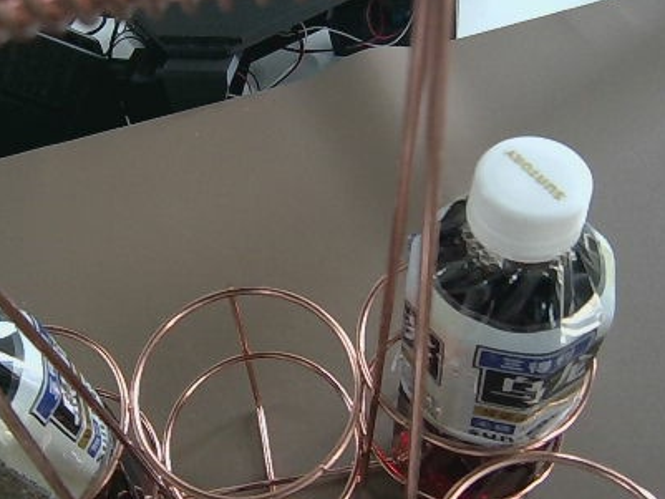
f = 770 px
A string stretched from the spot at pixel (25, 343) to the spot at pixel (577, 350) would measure 164mm.
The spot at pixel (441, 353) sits 243mm from the camera.
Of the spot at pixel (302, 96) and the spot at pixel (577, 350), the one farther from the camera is the spot at pixel (302, 96).
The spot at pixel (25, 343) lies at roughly 226mm from the camera.
